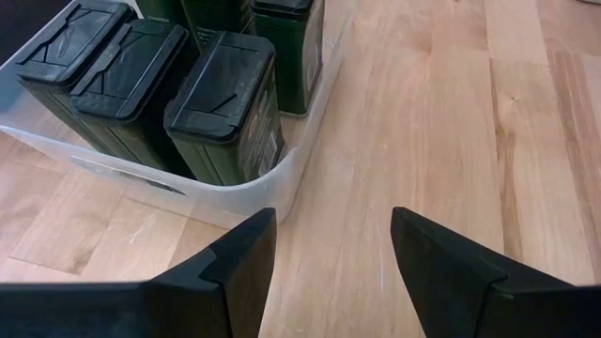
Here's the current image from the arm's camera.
How far does the arm still need to advance before the fingertips are even with the lid at pixel (208, 111)?
=> 2.0 centimetres.
What planar nudge makes the fingers point straight at the lid at pixel (208, 111)?
=> Left: 4.6 centimetres; up: 3.8 centimetres.
